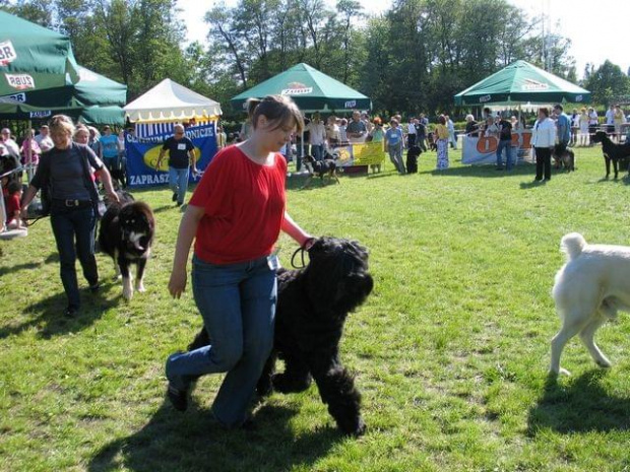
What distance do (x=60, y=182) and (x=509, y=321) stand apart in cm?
475

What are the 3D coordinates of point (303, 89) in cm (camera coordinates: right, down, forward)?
(-38, -479, 1758)

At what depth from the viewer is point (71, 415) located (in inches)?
147

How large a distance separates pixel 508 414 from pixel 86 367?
132 inches

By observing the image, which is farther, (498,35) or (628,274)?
(498,35)

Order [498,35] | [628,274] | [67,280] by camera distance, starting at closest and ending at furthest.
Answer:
1. [628,274]
2. [67,280]
3. [498,35]

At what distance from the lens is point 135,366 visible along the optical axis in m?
4.53

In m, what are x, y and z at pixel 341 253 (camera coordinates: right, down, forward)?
(0.16, 0.10, 3.12)

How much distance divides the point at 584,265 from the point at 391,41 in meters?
60.3

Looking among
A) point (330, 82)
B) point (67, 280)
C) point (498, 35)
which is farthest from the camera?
point (498, 35)

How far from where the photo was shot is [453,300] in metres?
5.70

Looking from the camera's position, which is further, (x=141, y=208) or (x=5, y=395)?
(x=141, y=208)

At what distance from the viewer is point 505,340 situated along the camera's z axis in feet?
15.3

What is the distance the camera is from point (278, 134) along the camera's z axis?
2.99 metres

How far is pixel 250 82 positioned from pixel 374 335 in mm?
58757

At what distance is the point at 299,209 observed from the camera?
471 inches

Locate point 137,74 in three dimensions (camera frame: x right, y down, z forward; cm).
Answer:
(-1798, -1639, 5444)

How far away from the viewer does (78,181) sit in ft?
18.7

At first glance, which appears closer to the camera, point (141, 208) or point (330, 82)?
point (141, 208)

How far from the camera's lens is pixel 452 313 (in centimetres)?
536

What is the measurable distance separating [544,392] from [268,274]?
2.15 metres

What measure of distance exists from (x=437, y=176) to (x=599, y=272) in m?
13.3

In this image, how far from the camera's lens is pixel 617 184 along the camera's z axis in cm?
1342
